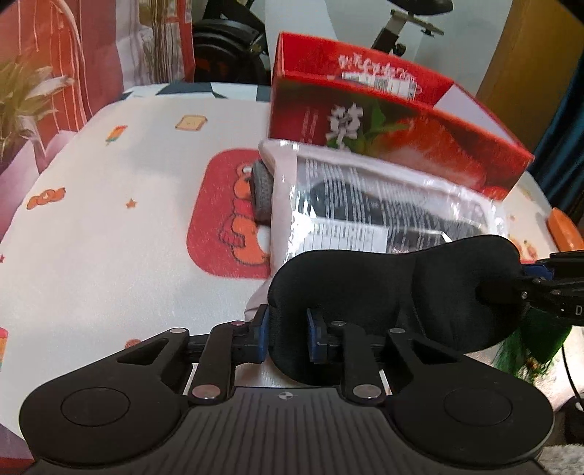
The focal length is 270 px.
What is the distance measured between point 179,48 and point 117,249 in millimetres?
657

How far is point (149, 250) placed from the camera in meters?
0.219

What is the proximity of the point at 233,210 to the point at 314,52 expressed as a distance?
0.279 meters

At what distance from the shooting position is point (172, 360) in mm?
72

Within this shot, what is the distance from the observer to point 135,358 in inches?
2.80

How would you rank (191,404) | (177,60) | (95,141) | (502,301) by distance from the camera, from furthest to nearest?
(177,60) → (95,141) → (502,301) → (191,404)

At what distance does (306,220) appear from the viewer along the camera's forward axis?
0.622ft

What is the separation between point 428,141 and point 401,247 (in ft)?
0.350

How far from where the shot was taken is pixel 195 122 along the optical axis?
0.347m

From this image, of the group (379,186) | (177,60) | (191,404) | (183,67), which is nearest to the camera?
(191,404)

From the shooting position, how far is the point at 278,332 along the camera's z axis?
0.461 ft

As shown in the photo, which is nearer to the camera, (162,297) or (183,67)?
(162,297)

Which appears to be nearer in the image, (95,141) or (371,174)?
(371,174)

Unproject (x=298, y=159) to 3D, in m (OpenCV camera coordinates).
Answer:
(0.009, -0.069, 0.211)

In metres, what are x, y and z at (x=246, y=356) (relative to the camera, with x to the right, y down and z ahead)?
(-0.015, 0.041, 0.096)

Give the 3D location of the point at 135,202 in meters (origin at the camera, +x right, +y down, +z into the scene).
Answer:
(-0.155, -0.044, 0.247)

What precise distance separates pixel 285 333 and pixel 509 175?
0.307 m

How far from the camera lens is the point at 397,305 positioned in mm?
151

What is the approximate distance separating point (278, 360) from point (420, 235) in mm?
150

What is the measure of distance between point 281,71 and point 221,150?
15.7 cm

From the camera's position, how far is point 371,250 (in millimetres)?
196

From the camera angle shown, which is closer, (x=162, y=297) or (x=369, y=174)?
(x=162, y=297)

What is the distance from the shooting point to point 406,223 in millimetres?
207
